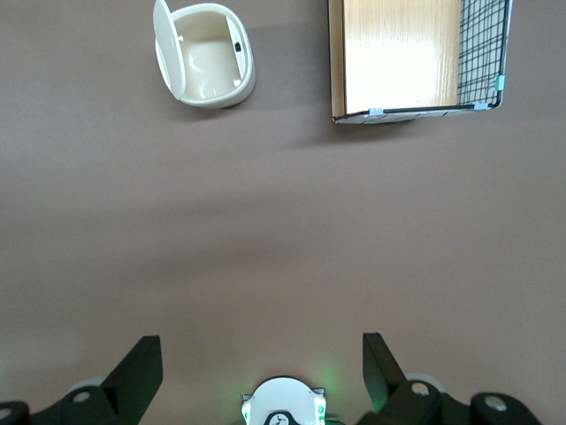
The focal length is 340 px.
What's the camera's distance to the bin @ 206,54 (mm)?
602 mm

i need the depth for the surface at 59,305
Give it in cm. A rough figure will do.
73 cm

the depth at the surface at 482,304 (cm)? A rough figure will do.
72 cm

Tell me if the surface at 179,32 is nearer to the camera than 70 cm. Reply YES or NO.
YES

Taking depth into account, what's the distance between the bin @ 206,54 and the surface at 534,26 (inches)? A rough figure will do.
23 in

